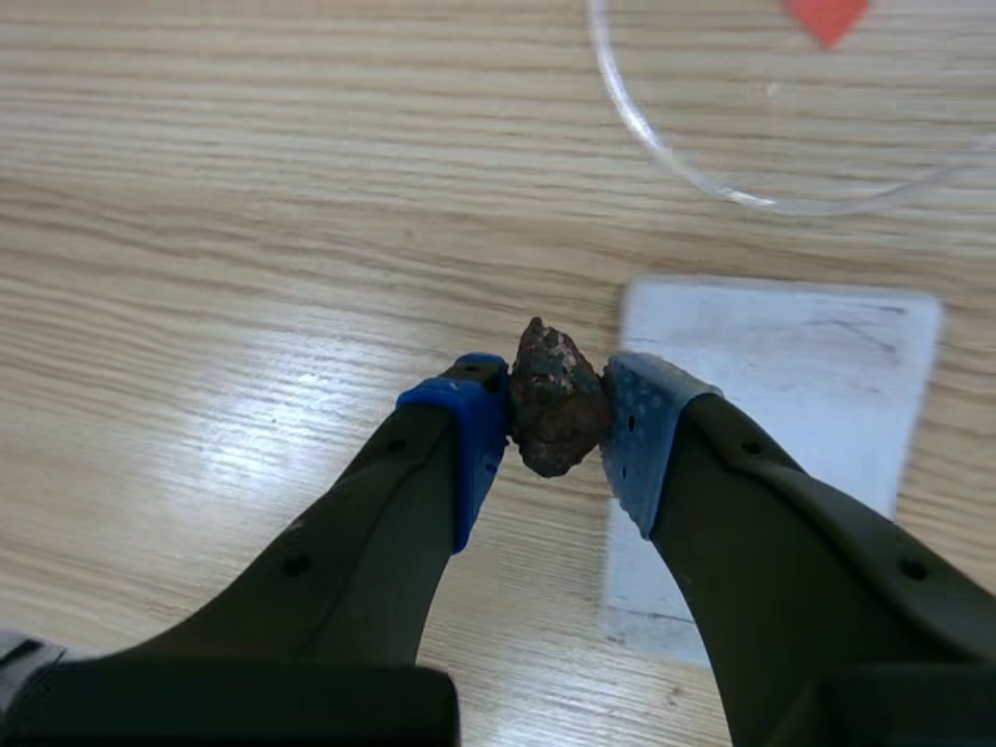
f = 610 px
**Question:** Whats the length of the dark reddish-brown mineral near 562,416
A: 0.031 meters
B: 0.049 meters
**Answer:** A

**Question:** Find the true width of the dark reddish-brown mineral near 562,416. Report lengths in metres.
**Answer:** 0.020 meters

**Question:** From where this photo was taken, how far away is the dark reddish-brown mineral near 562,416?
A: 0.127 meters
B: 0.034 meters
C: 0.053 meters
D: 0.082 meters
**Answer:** A

